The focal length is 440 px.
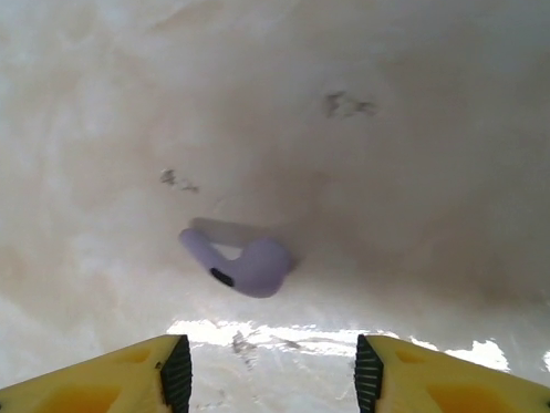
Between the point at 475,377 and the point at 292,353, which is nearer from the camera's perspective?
the point at 475,377

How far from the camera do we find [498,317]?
4.39 inches

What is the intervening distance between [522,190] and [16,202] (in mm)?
154

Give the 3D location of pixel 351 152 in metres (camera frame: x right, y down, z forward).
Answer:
(0.020, -0.014, 0.114)

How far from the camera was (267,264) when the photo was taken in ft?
0.406

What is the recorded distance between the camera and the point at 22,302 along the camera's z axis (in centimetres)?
15.4

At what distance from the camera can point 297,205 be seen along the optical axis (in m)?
0.120

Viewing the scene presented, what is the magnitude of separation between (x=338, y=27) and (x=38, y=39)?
3.67 inches

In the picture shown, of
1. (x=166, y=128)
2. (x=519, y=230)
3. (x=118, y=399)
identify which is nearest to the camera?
(x=118, y=399)

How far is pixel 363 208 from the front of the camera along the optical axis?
4.55 inches

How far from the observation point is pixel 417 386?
0.225 ft

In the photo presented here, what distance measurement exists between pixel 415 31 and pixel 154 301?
0.108 metres

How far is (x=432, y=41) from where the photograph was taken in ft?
0.340

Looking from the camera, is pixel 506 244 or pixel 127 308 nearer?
pixel 506 244

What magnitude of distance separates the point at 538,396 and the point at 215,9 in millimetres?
111

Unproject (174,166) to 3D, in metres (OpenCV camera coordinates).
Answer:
(-0.030, -0.012, 0.128)

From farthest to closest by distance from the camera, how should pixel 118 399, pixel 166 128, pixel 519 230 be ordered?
pixel 166 128
pixel 519 230
pixel 118 399

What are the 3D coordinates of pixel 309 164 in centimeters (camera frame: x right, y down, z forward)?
(0.9, -1.1, 11.7)

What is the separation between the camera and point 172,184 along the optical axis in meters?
0.129

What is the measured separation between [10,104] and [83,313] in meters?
0.073

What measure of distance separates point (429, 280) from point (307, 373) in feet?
0.148

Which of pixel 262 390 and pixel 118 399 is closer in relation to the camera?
pixel 118 399

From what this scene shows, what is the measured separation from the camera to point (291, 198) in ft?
0.395
